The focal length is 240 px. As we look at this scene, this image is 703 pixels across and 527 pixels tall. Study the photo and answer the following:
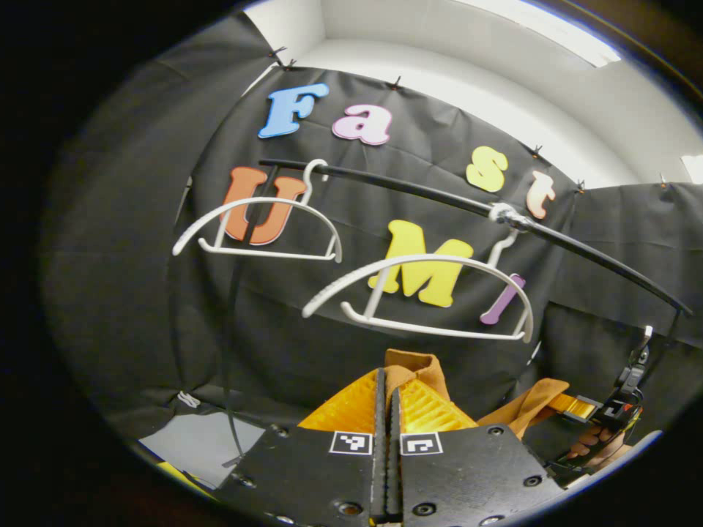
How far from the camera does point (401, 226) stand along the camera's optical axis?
0.754m

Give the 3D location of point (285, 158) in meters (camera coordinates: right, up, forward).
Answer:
(-0.255, 0.428, 0.750)

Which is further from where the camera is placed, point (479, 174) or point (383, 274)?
point (479, 174)

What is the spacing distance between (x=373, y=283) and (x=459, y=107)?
1004 millimetres

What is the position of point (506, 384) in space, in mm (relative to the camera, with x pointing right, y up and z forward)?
(702, -659, 781)

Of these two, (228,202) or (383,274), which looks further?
(228,202)

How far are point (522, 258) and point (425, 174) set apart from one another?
22.33 inches

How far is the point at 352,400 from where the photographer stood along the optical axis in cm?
10.0

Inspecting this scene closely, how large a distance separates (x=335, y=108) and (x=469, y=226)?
0.739 m

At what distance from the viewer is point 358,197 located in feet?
2.481

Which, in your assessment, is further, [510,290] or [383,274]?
[510,290]

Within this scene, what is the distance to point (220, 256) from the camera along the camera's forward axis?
755 millimetres

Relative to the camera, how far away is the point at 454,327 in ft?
2.664

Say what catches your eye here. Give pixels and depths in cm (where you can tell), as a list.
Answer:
- brown garment [412, 368]
- thin dark rail [583, 253]: 18.4 cm

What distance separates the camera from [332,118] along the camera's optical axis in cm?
73.4

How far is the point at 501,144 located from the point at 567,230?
1.861 feet

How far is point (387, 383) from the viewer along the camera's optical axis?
11.5cm

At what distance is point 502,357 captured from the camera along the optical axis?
78.5 centimetres
